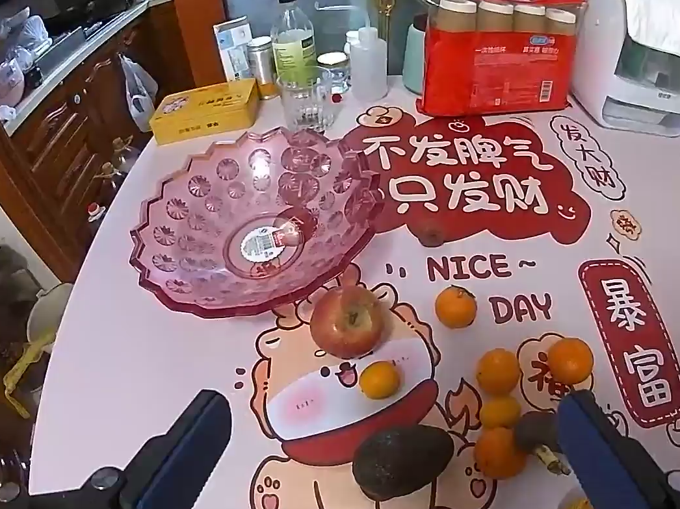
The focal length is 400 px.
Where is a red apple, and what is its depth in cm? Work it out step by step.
Position in the image: (350, 324)
Edges: (319, 346), (377, 298)
Apparent size = √((377 − 319)² + (346 − 298)²) = 75 px
Real size ≈ 6.5 cm
Depth = focal length × real size / apparent size = 400 × 6.5 / 75 = 34.7 cm
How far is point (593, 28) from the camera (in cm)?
52.6
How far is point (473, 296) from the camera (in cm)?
38.1
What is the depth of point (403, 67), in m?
0.649
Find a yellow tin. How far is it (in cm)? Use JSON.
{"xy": [207, 111], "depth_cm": 55.8}
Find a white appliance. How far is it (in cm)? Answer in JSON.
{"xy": [645, 64], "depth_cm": 50.3}
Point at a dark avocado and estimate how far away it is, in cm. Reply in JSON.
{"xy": [402, 460], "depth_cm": 26.9}
